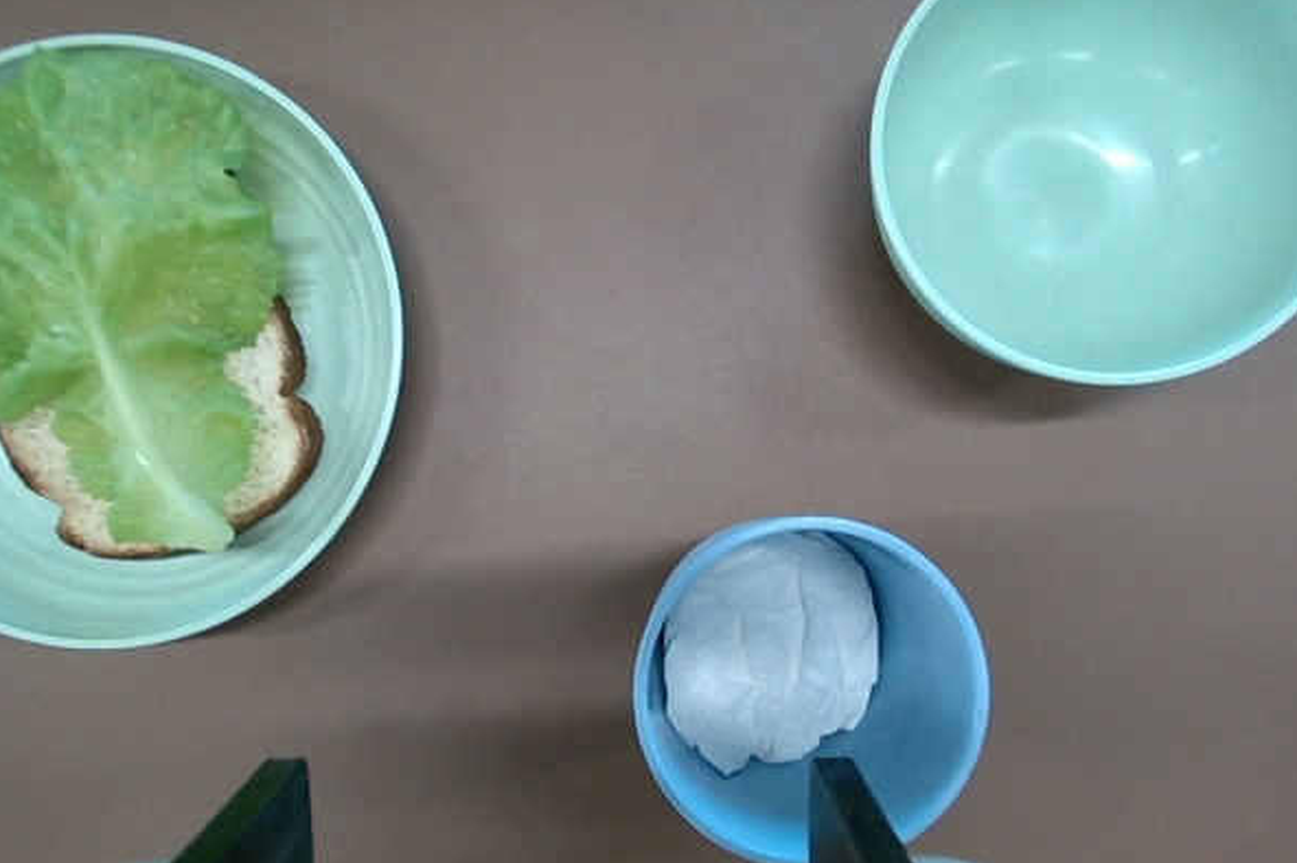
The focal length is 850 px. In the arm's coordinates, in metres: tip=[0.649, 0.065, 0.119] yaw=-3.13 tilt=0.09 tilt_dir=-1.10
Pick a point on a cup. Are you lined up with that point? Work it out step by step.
Cup: pixel (919, 737)
Where the gripper would land: (601, 633)
Gap right in the image ~ 0.084 m
Gap up in the image ~ -0.011 m
Image right, in the arm's axes = (cos(yaw), sin(yaw)) = (cos(-3.13), sin(-3.13)) = (-1.000, -0.012)
Image up, in the arm's axes = (-sin(yaw), cos(yaw)) = (0.012, -1.000)
Move = gap right * image right + gap up * image up = 0.084 * (-1.000, -0.012) + (-0.011) * (0.012, -1.000) = (-0.084, 0.010) m
Target = tip + move = (0.649, 0.065) + (-0.084, 0.010) = (0.565, 0.075) m
Distance to move = sqrt((-0.084)**2 + 0.010**2) = 0.085 m
Lined up (within 0.02 m)? 0.085 >= 0.02, so no
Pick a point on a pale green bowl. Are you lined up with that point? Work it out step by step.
Pale green bowl: pixel (1094, 108)
Where the gripper would land: (601, 633)
Gap right in the image ~ 0.164 m
Gap up in the image ~ 0.169 m
Image right, in the arm's axes = (cos(yaw), sin(yaw)) = (cos(-3.13), sin(-3.13)) = (-1.000, -0.012)
Image up, in the arm's axes = (-sin(yaw), cos(yaw)) = (0.012, -1.000)
Move = gap right * image right + gap up * image up = 0.164 * (-1.000, -0.012) + 0.169 * (0.012, -1.000) = (-0.162, -0.171) m
Target = tip + move = (0.649, 0.065) + (-0.162, -0.171) = (0.487, -0.106) m
Distance to move = sqrt((-0.162)**2 + (-0.171)**2) = 0.236 m
Lined up (within 0.02 m)? 0.236 >= 0.02, so no
